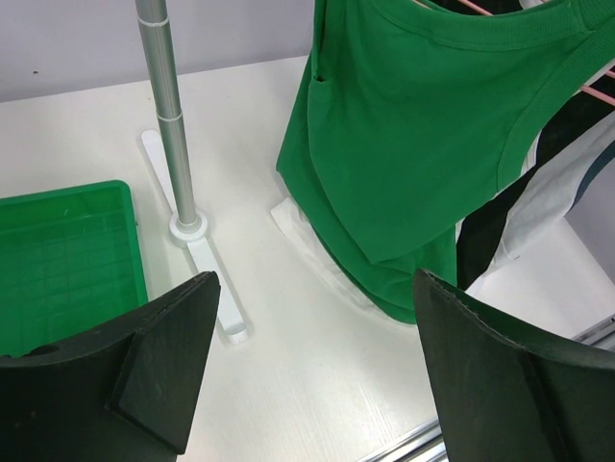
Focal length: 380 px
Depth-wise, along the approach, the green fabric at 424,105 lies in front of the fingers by 0.253 meters.
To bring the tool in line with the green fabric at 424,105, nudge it right.
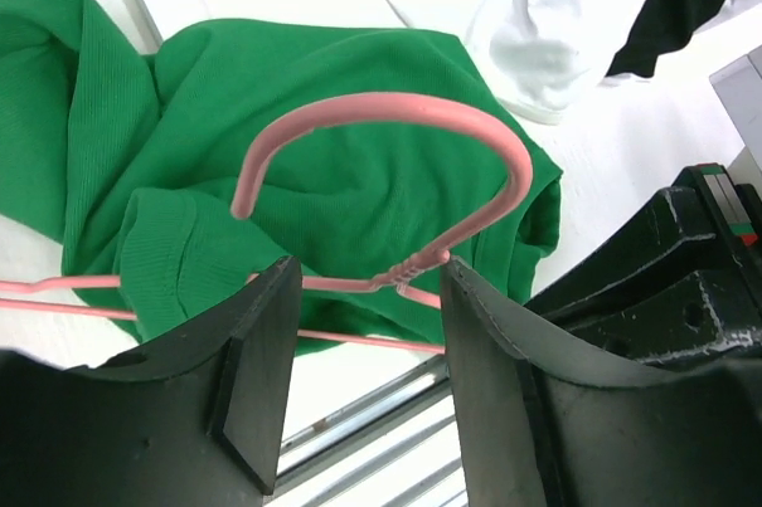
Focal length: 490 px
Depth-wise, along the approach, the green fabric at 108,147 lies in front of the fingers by 0.102 meters.
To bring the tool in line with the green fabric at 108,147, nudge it left.
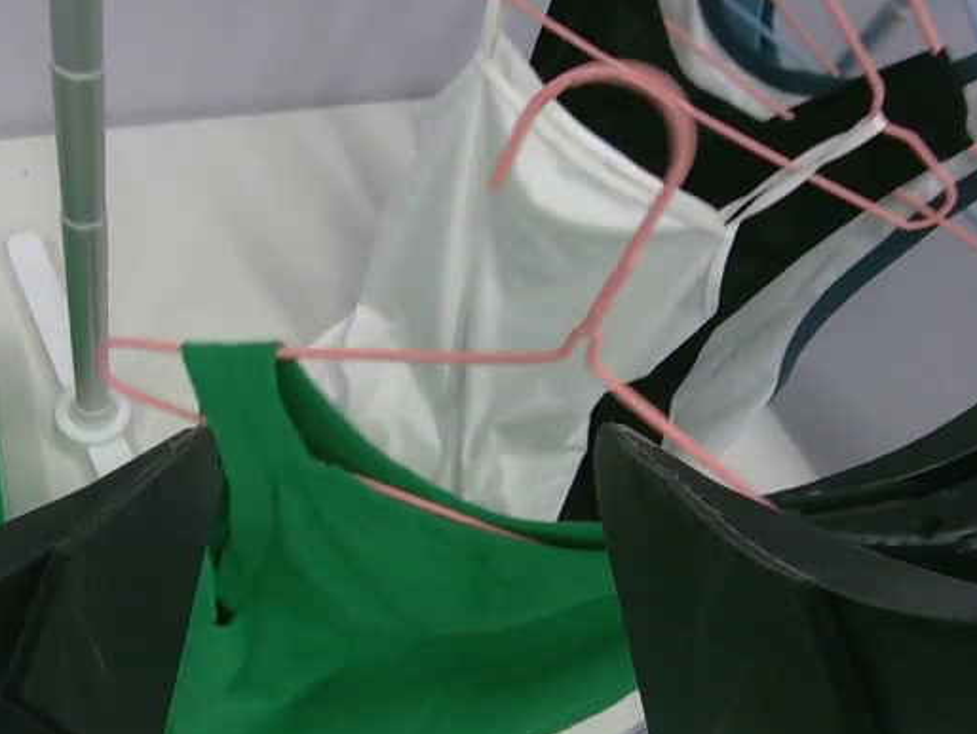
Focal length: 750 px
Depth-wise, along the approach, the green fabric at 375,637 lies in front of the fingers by 0.046 meters.
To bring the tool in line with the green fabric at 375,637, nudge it left.
